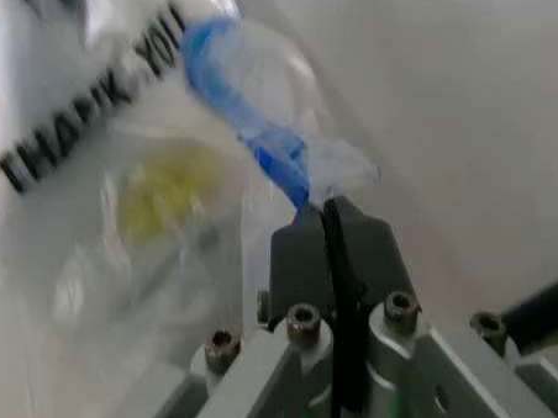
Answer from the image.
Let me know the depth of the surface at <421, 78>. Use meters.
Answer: The surface at <421, 78> sits about 0.370 meters away.
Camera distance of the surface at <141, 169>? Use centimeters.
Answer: Its depth is about 38.7 centimeters.
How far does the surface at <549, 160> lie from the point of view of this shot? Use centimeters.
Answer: It's 38.9 centimeters away.
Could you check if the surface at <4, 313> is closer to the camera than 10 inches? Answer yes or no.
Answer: No.
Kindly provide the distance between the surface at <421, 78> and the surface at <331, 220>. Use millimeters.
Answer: Roughly 290 millimeters in a straight line.
